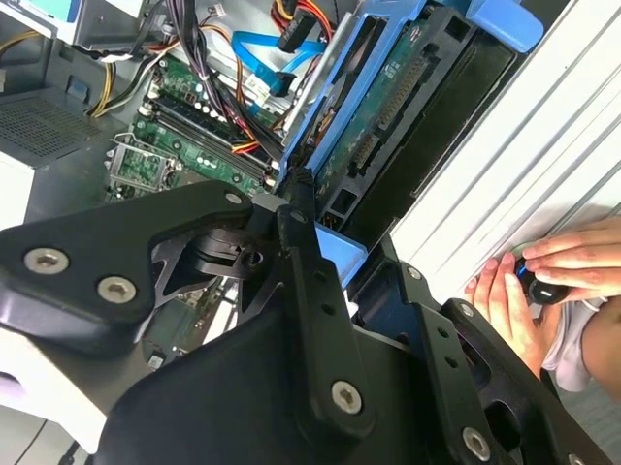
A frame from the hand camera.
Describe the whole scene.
A black gripper with silver screws reaches over an open computer case that holds a green circuit board, bundles of colored wires and blue plastic drive holders. To the right is a white ridged surface, where a person's hands are holding a small dark object.

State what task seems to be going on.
The gripper seems to be handling a drive in a blue holder at an open computer case.

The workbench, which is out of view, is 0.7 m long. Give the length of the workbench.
The workbench is 0.7 m long.

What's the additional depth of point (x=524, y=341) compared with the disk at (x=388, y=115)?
about 33.7 centimetres

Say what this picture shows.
It shows a black mechanical gripper over the inside of an open desktop computer, with a person's hands off to the right.

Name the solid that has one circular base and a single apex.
A cone

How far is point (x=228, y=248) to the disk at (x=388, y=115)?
about 6.1 centimetres

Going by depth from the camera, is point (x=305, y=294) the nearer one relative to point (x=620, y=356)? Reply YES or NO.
YES

